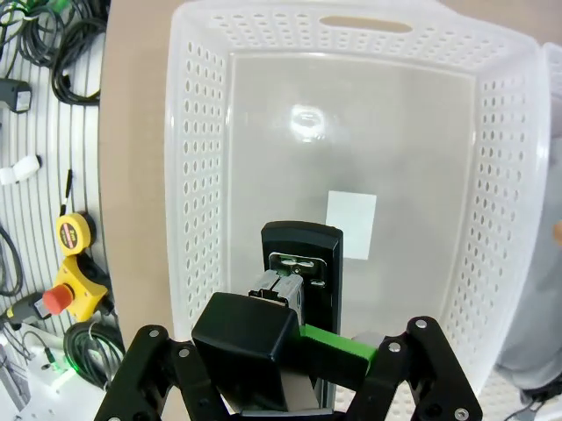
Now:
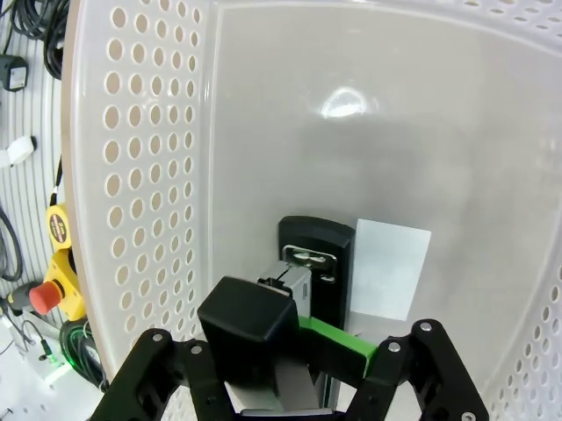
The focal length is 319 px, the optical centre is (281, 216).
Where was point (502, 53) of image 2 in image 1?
[417, 81]
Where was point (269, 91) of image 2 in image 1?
[268, 114]
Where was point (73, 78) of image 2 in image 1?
[166, 102]
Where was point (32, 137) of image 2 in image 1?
[38, 155]
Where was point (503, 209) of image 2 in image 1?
[424, 179]
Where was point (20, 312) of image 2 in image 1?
[19, 326]
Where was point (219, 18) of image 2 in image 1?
[233, 65]
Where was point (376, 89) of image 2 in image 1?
[336, 110]
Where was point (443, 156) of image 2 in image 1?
[380, 149]
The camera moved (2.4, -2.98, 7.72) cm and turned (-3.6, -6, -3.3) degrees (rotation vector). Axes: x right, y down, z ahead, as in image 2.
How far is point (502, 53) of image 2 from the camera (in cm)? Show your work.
In image 1: (417, 81)
Lens distortion: too large to triangulate
Depth ≈ 10.3 cm
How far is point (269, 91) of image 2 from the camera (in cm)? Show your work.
In image 1: (268, 114)
Lens distortion: too large to triangulate
Depth ≈ 13.7 cm
